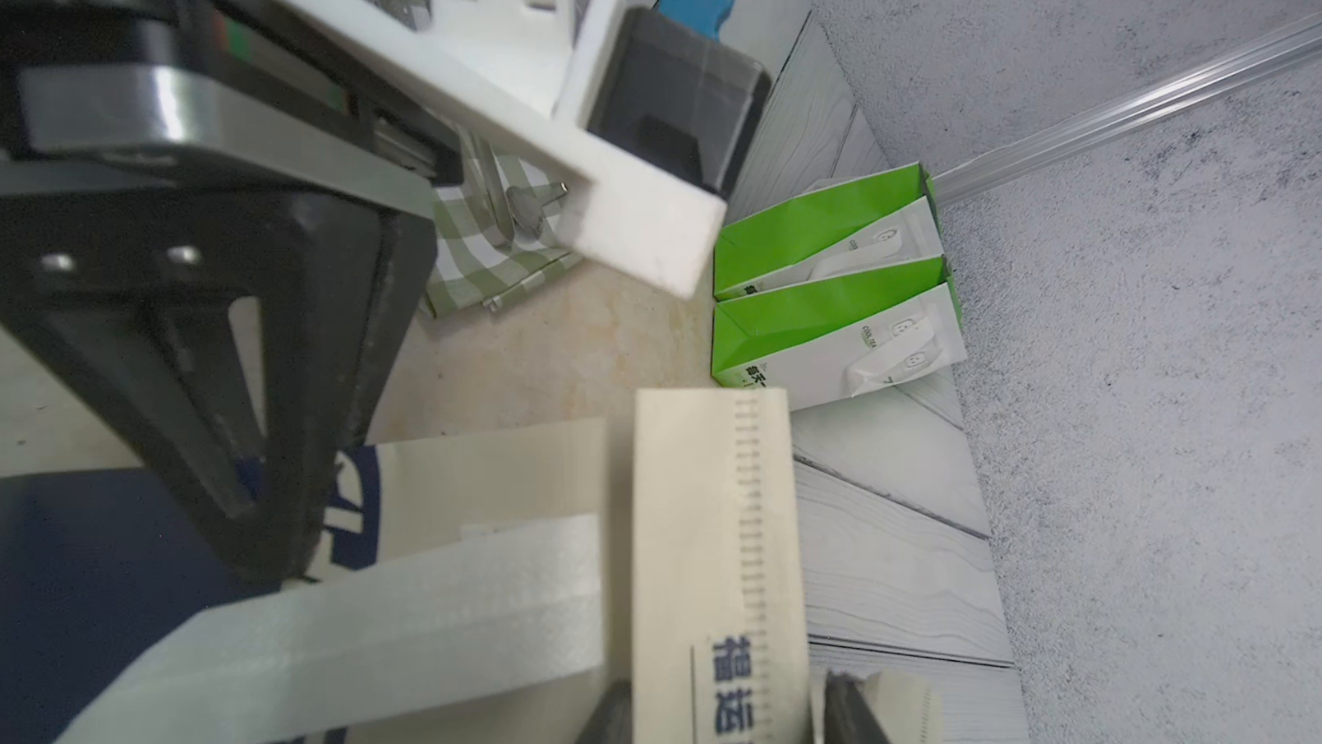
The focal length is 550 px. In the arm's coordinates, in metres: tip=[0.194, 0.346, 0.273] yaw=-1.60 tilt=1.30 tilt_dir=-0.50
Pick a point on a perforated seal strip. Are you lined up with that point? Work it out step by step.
Perforated seal strip: pixel (751, 509)
Where the gripper would land if lowered vertically: (740, 691)
Error right in the image ≈ -0.016 m
Error up in the image ≈ 0.024 m
Image right, in the arm's axes = (cos(yaw), sin(yaw)) = (cos(-1.60), sin(-1.60)) = (-0.029, -1.000)
Image up, in the arm's axes = (-sin(yaw), cos(yaw)) = (1.000, -0.029)
Move = error right * image right + error up * image up = -0.016 * (-0.029, -1.000) + 0.024 * (1.000, -0.029) = (0.024, 0.015) m
Goal = tip + move = (0.194, 0.346) + (0.024, 0.015) = (0.218, 0.361) m
Length of the move = sqrt(0.024^2 + 0.015^2) = 0.028 m
Lined up (within 0.02 m)? 0.028 >= 0.02, so no
